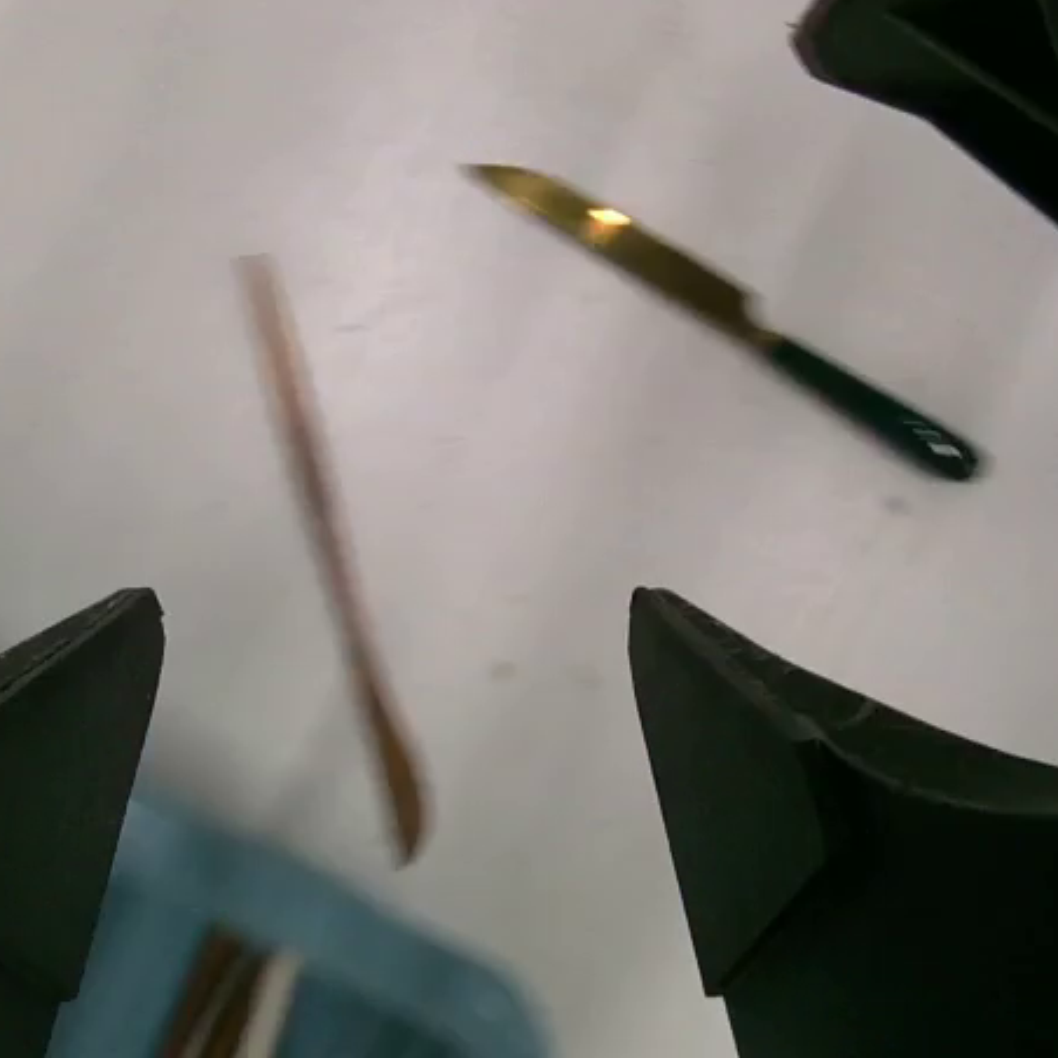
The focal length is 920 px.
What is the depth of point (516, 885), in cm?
30.8
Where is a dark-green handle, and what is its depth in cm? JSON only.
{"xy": [862, 403], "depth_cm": 30.4}
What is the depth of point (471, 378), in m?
0.306
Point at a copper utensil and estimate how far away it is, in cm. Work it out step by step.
Location: (328, 548)
Edge pixels: (251, 256), (418, 851)
Apparent span = sqrt((418 - 251)^2 + (851 - 256)^2) = 618 px
Actual span ≈ 20.8 cm
Depth = focal length * actual span / apparent span = 920 * 20.8 / 618 = 31.0 cm
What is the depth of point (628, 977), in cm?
30.8
